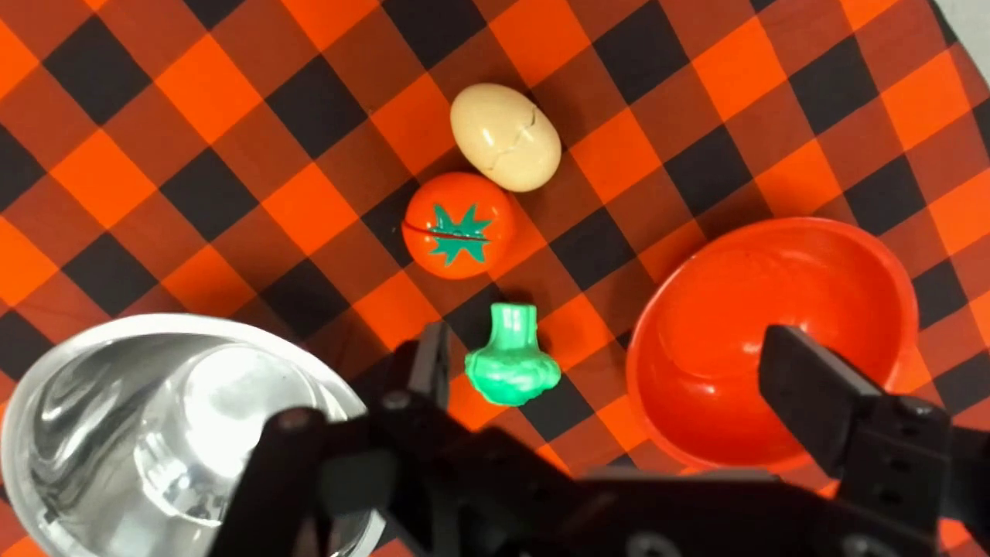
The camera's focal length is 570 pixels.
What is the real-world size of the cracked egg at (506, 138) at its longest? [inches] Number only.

2.5

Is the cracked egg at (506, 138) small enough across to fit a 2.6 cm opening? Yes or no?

no

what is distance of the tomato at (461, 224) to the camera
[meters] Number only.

0.289

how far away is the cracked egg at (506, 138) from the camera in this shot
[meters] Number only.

0.283

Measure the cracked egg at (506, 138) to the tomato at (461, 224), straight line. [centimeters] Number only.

4.9

